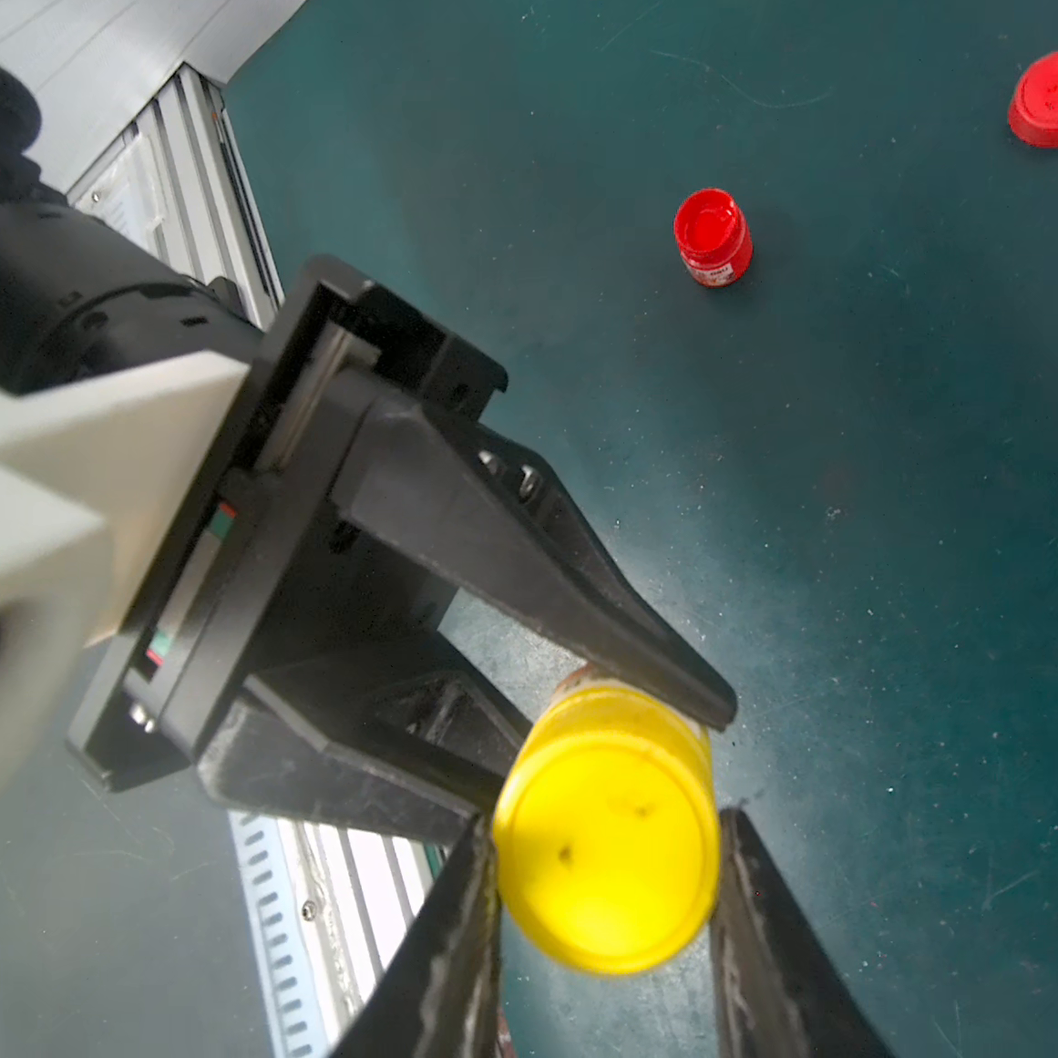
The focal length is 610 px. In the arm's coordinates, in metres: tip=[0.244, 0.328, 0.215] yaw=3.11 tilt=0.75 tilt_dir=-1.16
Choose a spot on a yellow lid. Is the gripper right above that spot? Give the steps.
Yellow lid: at (605, 865)
Where the gripper would land: (595, 849)
Error right in the image: about 0.006 m
Error up in the image: about 0.001 m
Image right, in the arm's axes = (cos(yaw), sin(yaw)) = (cos(3.11), sin(3.11)) = (-1.000, 0.032)
Image up, in the arm's axes = (-sin(yaw), cos(yaw)) = (-0.032, -1.000)
Move = error right * image right + error up * image up = 0.006 * (-1.000, 0.032) + 0.001 * (-0.032, -1.000) = (-0.006, -0.001) m
New position = tip + move = (0.244, 0.328) + (-0.006, -0.001) = (0.238, 0.327) m
Length of the move = sqrt((-0.006)^2 + (-0.001)^2) = 0.006 m
Lined up (within 0.02 m)? 0.006 < 0.02, so yes
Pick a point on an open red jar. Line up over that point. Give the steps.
Open red jar: at (713, 237)
Where the gripper would land: (595, 849)
Error right in the image: about -0.008 m (measured in the arm's xy plane; from this camera angle, the point appears right of the landing spot)
Error up in the image: about 0.204 m
Image right, in the arm's axes = (cos(yaw), sin(yaw)) = (cos(3.11), sin(3.11)) = (-1.000, 0.032)
Image up, in the arm's axes = (-sin(yaw), cos(yaw)) = (-0.032, -1.000)
Move = error right * image right + error up * image up = -0.008 * (-1.000, 0.032) + 0.204 * (-0.032, -1.000) = (0.001, -0.204) m
New position = tip + move = (0.244, 0.328) + (0.001, -0.204) = (0.245, 0.124) m
Length of the move = sqrt(0.001^2 + (-0.204)^2) = 0.204 m
Lined up to begin with (within 0.02 m)? 0.204 >= 0.02, so no
